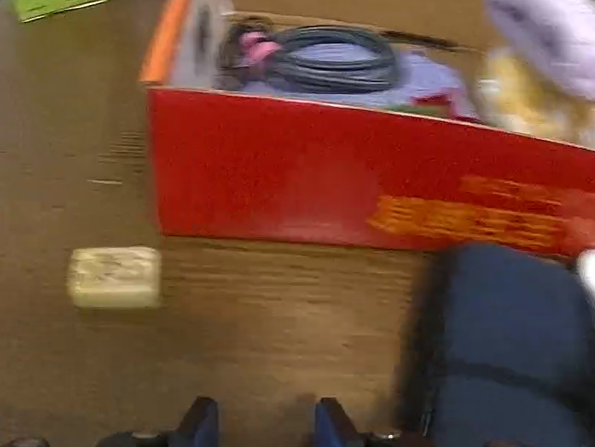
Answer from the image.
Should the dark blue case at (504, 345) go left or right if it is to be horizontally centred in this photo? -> left
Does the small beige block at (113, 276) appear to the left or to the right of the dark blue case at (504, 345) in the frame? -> left
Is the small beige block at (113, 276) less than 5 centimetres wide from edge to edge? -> yes
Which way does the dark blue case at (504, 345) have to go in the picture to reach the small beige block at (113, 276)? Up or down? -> up
